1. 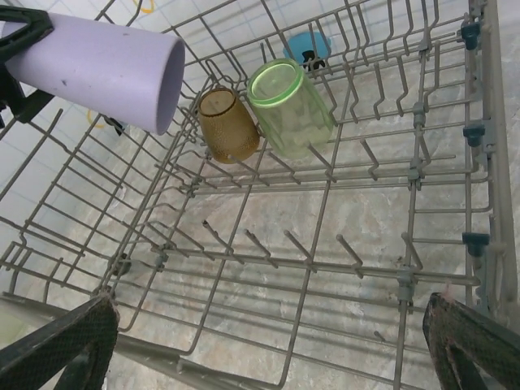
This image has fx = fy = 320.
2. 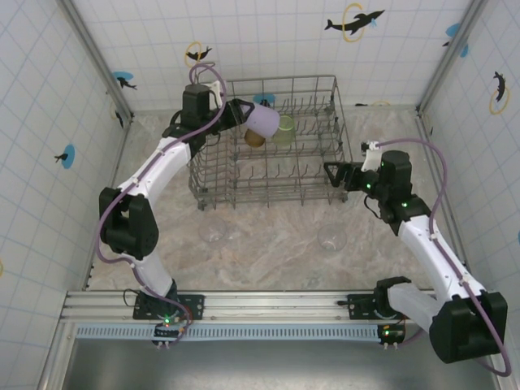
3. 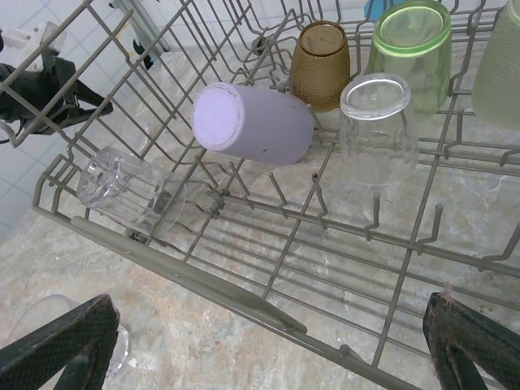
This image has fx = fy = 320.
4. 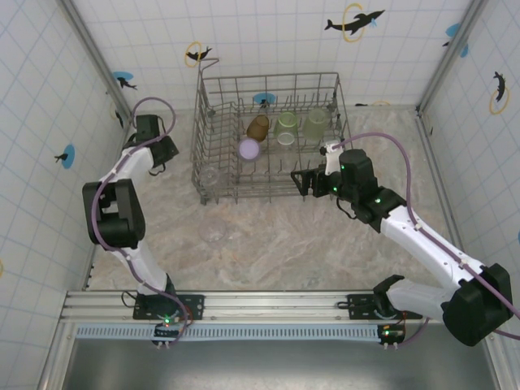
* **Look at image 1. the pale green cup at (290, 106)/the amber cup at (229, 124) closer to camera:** the pale green cup
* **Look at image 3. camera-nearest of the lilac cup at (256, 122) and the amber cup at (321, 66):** the lilac cup
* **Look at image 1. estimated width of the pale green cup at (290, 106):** 2.8 in
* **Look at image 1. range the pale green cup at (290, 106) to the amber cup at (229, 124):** 3.5 in
